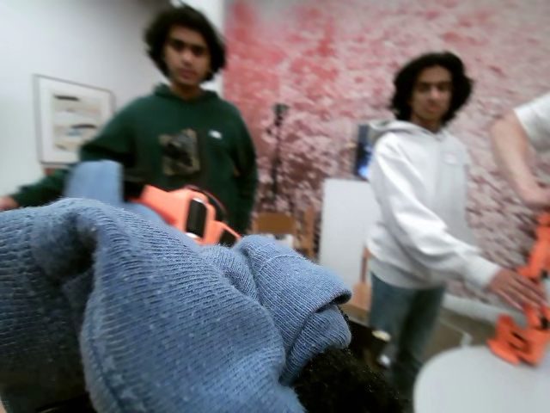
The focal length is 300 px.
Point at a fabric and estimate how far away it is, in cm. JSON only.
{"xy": [421, 236], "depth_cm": 85.1}
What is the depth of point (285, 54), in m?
2.950
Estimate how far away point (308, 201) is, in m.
2.947
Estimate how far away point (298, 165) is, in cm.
298.3
